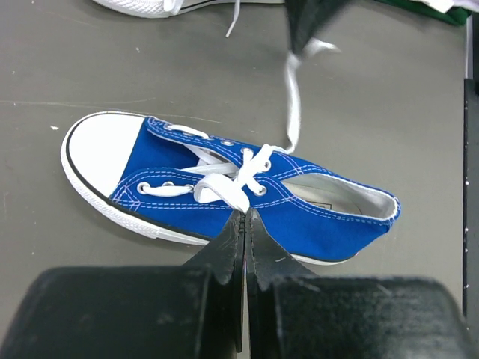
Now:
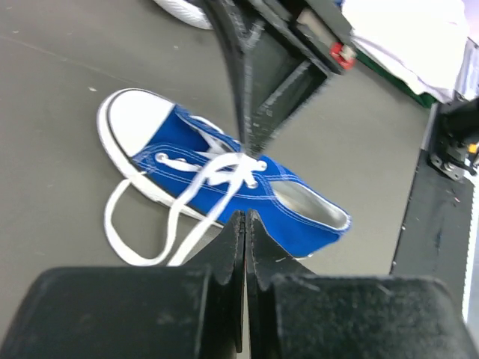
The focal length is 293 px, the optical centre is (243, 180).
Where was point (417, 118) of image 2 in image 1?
[451, 42]
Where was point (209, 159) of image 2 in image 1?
[199, 175]
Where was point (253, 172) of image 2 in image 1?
[256, 176]
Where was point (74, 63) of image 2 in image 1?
[27, 104]
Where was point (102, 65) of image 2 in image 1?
[58, 96]
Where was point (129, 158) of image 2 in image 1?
[107, 199]
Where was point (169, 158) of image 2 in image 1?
[153, 186]
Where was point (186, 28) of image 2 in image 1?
[144, 22]
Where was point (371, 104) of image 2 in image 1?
[388, 43]
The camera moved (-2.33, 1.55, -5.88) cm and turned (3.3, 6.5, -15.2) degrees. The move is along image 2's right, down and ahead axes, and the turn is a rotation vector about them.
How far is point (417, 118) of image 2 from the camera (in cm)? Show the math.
Match in image 1: (451, 42)
Lens distortion: small
Corrected for the turn = (451, 42) rotated by (-3.3, -6.5, 15.2) degrees = (425, 120)
Disparity in x = 425 - 417 = 8 px, too small to triangulate
Depth ~ 48.5 cm
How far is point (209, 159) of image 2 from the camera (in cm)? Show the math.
Match in image 1: (199, 175)
Lens distortion: small
Corrected for the turn = (199, 175) rotated by (-3.3, -6.5, 15.2) degrees = (165, 176)
Disparity in x = 165 - 209 = -44 px
Pixels from centre = 165 - 243 = -78 px
Depth = (focal length * move right - pixels from centre * move ahead) / disparity = (293 * (-2.33) - (-78) * (-5.88)) / (-44) = (-682.69 - 458.64) / (-44) = -1141.33 / (-44) = 25.9 cm
